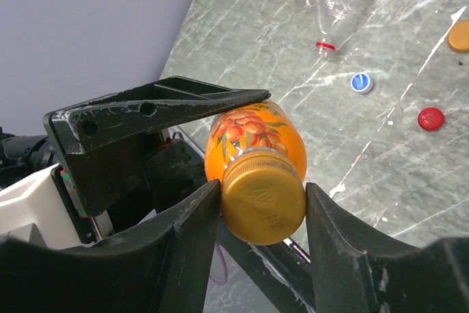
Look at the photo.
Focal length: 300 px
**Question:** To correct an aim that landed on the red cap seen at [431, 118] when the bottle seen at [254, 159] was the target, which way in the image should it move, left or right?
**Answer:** left

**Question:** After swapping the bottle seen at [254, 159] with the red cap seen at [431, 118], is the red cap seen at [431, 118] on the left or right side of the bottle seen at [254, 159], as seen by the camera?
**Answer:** left

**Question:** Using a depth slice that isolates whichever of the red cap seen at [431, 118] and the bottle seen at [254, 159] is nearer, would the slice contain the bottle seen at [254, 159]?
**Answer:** yes

